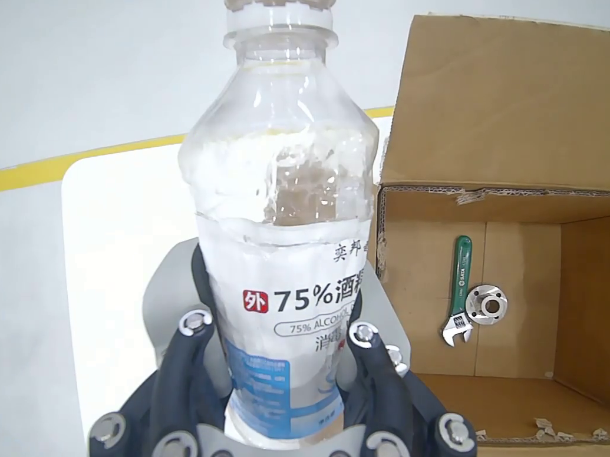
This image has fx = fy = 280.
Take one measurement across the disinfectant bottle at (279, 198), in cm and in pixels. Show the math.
Physical size ≈ 5.4 cm
Edge pixels: (190, 192), (372, 206)
Size in pixels = √((372 − 190)² + (206 − 192)²) = 183 px
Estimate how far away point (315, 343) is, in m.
0.094
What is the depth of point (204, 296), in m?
0.098
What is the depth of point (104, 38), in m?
1.085
